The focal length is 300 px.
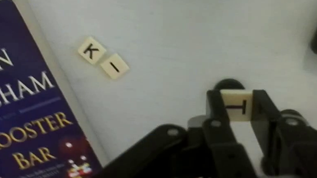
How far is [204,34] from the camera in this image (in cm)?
25.8

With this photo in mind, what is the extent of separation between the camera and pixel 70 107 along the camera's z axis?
0.847ft

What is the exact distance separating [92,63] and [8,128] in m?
0.088

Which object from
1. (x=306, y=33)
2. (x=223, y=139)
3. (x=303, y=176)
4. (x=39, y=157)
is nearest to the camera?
(x=303, y=176)

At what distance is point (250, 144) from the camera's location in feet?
0.969

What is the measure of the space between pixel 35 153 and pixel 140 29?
0.141 metres

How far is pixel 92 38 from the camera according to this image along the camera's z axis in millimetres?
265

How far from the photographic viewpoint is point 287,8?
246 millimetres

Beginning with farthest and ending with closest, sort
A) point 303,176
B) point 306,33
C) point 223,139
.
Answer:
point 306,33
point 223,139
point 303,176

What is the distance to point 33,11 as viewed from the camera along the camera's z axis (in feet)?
0.848

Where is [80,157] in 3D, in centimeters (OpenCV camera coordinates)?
(-6.8, 6.0, 27.6)

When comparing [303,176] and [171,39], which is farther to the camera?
[171,39]

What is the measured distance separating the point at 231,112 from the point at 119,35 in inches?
5.39

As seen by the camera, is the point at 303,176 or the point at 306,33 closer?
the point at 303,176

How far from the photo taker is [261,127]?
0.487 feet

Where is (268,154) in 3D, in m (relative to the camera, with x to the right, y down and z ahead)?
(0.052, 0.031, 0.140)

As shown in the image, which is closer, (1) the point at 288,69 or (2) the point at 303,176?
(2) the point at 303,176

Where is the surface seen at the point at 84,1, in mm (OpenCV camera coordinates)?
(-61, -73, 254)

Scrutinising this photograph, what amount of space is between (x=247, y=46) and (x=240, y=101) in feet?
0.380

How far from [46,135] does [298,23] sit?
0.779 ft

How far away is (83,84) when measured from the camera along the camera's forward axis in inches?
11.04

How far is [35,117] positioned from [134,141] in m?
0.092

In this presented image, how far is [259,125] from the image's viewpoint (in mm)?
152
